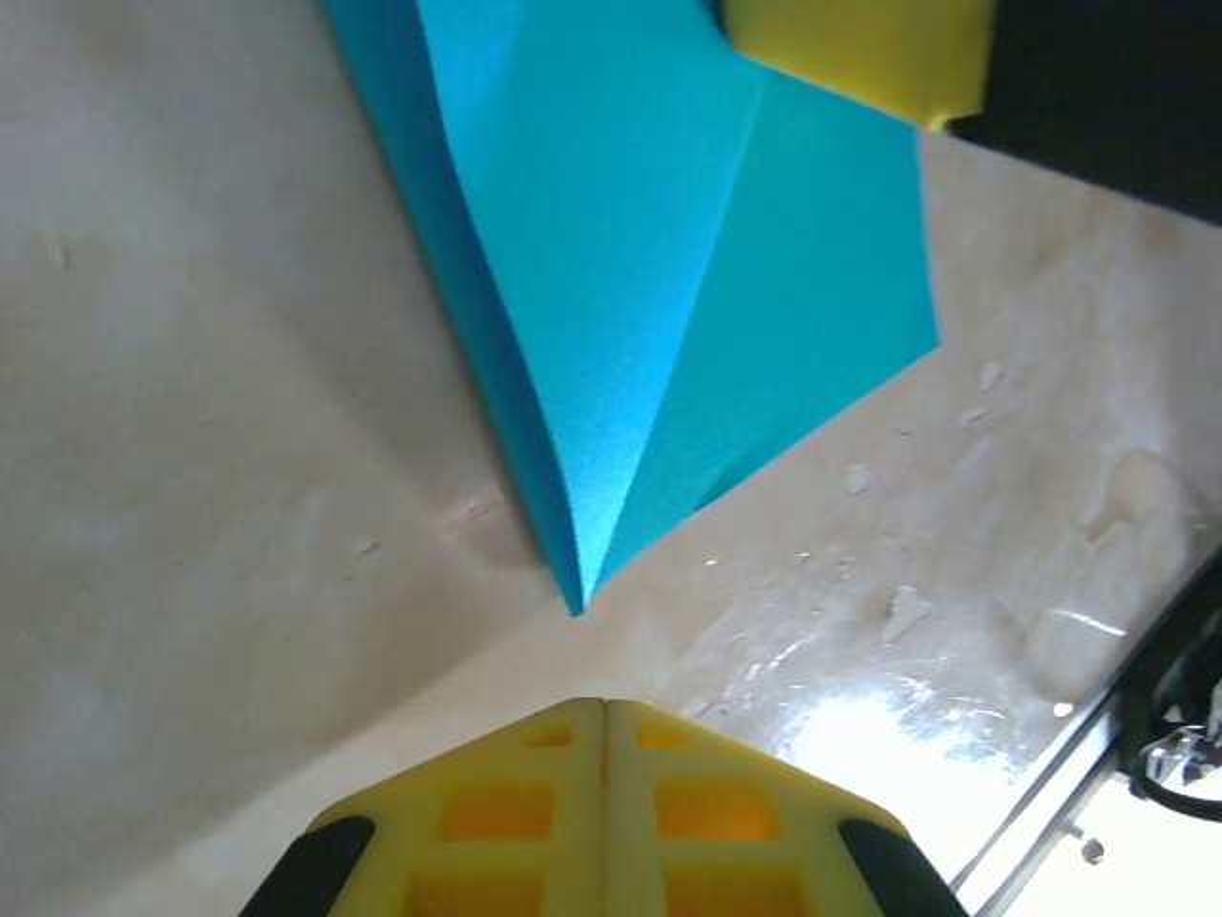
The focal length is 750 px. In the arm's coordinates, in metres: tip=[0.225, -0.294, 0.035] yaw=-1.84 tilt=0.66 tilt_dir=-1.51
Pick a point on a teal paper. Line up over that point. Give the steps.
Teal paper: pixel (673, 237)
Going straight down, the gripper lands at: (513, 664)
Error right in the picture ≈ 0.023 m
Error up in the picture ≈ 0.060 m
Picture right, in the arm's axes = (cos(yaw), sin(yaw)) = (cos(-1.84), sin(-1.84)) = (-0.266, -0.964)
Picture up, in the arm's axes = (-sin(yaw), cos(yaw)) = (0.964, -0.266)
Move = error right × picture right + error up × picture up = 0.023 × (-0.266, -0.964) + 0.060 × (0.964, -0.266) = (0.052, -0.038) m
New position = tip + move = (0.225, -0.294) + (0.052, -0.038) = (0.277, -0.332) m
Distance to move = √(0.052² + (-0.038)²) = 0.064 m
Lined up before moving (within 0.02 m)? 0.064 ≥ 0.02, so no
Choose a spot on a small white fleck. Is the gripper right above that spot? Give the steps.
Small white fleck: pixel (860, 476)
Going straight down, the gripper lands at: (513, 664)
Error right in the picture ≈ 0.078 m
Error up in the picture ≈ 0.016 m
Picture right, in the arm's axes = (cos(yaw), sin(yaw)) = (cos(-1.84), sin(-1.84)) = (-0.266, -0.964)
Picture up, in the arm's axes = (-sin(yaw), cos(yaw)) = (0.964, -0.266)
Move = error right × picture right + error up × picture up = 0.078 × (-0.266, -0.964) + 0.016 × (0.964, -0.266) = (-0.005, -0.079) m
New position = tip + move = (0.225, -0.294) + (-0.005, -0.079) = (0.220, -0.373) m
Distance to move = √((-0.005)² + (-0.079)²) = 0.079 m
Lined up (within 0.02 m)? 0.079 ≥ 0.02, so no
